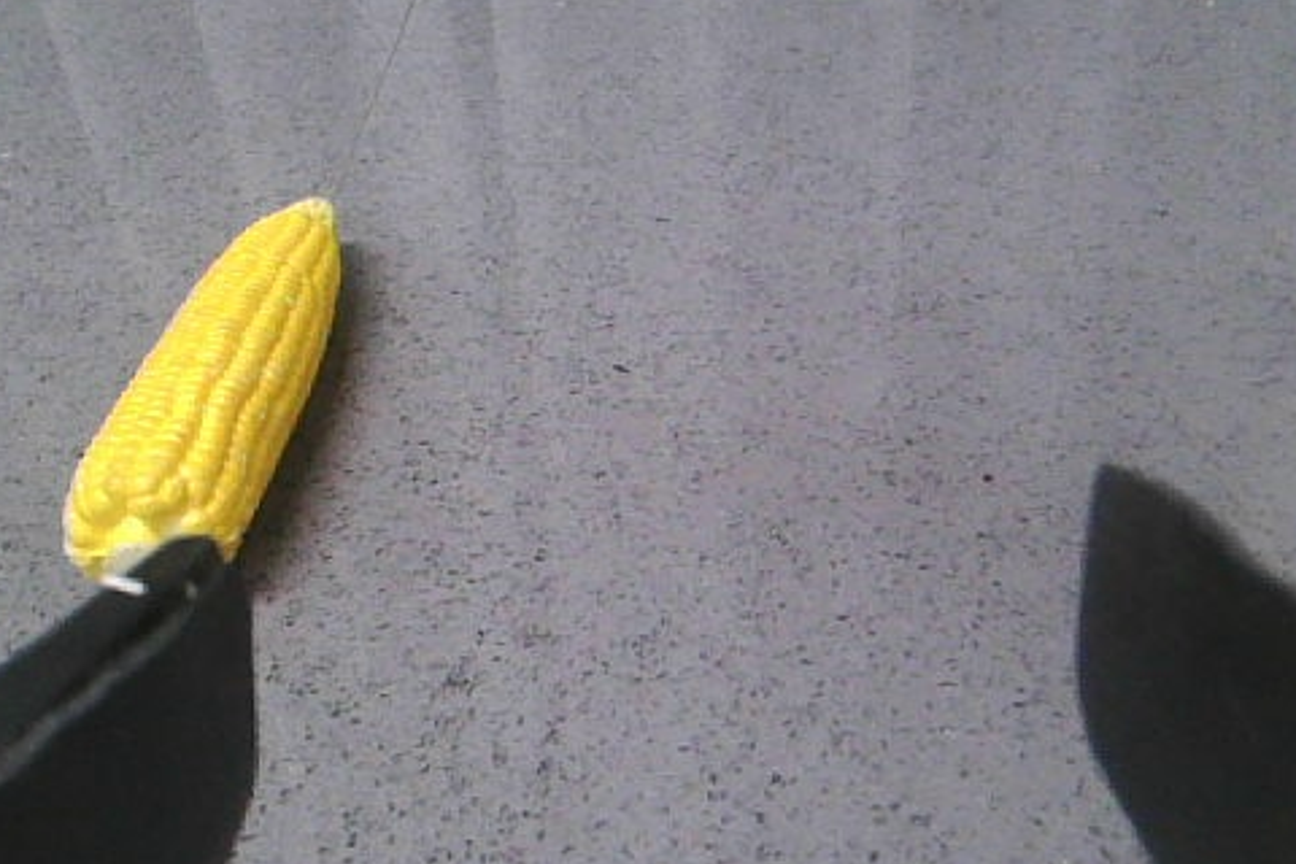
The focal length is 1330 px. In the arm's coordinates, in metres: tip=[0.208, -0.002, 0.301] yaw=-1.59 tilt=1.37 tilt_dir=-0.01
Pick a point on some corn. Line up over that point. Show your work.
Corn: at (184, 452)
Spot straight below the gripper: below the image
Offset right in the image ≈ -0.139 m
Offset up in the image ≈ 0.191 m
Image right, in the arm's axes = (cos(yaw), sin(yaw)) = (cos(-1.59), sin(-1.59)) = (-0.019, -1.000)
Image up, in the arm's axes = (-sin(yaw), cos(yaw)) = (1.000, -0.019)
Move = offset right × image right + offset up × image up = -0.139 × (-0.019, -1.000) + 0.191 × (1.000, -0.019) = (0.194, 0.135) m
Goal = tip + move = (0.208, -0.002) + (0.194, 0.135) = (0.402, 0.133) m
Length of the move = √(0.194² + 0.135²) = 0.236 m
Lined up already (within 0.02 m)? 0.236 ≥ 0.02, so no
